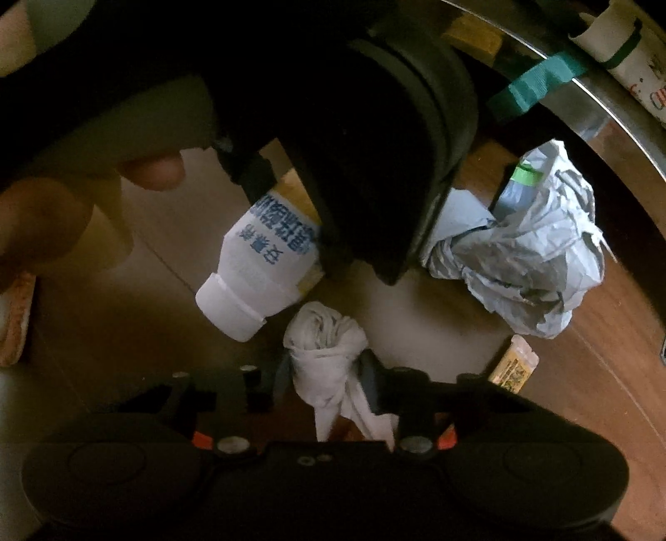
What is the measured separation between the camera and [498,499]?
36 mm

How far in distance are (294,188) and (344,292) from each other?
66 mm

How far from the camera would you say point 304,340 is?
5.05 inches

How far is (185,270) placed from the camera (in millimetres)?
186

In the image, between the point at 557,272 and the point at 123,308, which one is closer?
the point at 557,272

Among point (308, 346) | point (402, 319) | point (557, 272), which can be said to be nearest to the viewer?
point (557, 272)

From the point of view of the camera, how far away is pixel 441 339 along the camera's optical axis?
0.167 m

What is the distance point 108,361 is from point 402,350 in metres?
0.210

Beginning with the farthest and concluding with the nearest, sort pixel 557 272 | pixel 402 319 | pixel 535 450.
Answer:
pixel 402 319 > pixel 557 272 > pixel 535 450

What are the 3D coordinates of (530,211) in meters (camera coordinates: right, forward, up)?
(0.073, 0.092, 0.025)

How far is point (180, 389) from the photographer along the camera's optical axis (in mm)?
76

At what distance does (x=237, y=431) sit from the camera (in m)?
0.060

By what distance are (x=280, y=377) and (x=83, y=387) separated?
212 millimetres

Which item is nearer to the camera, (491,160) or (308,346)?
(308,346)

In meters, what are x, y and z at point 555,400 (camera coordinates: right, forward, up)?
(0.154, 0.155, -0.080)

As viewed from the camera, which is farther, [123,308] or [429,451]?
[123,308]

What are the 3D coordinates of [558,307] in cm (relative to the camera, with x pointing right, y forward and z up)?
(9.2, 9.7, -1.0)

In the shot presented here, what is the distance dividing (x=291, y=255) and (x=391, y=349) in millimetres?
79

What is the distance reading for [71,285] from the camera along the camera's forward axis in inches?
7.75

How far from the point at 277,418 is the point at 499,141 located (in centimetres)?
24.3

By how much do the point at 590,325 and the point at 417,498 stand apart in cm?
21.2

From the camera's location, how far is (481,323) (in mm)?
167

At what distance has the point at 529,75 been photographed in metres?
0.098
